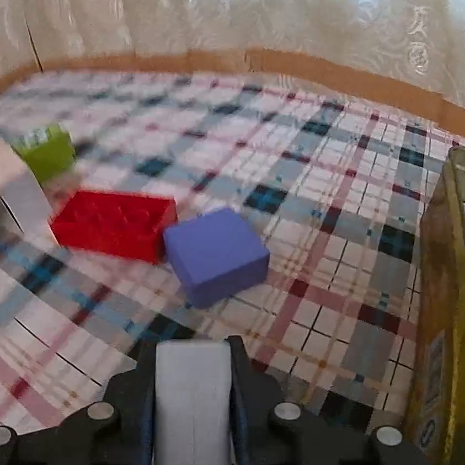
Q: If a push sent the green block at (46, 152) sliding toward the white block at (194, 431), which direction would it head from the camera's viewpoint, right or left?
A: right
Q: To shift a zoomed-in viewing window from the purple block at (217, 257) over to the green block at (46, 152), would the window move right or left?
A: left
Q: Which side of the red studded brick at (115, 224), left or right, should a spoon go if it must sit between the red studded brick at (115, 224) and the purple block at (217, 257) in the picture?
A: right
Q: With view-space z negative in front of the camera, would the purple block at (217, 257) or the green block at (46, 152) have a z of greater magnitude? Answer the green block at (46, 152) or the purple block at (217, 257).
A: the green block
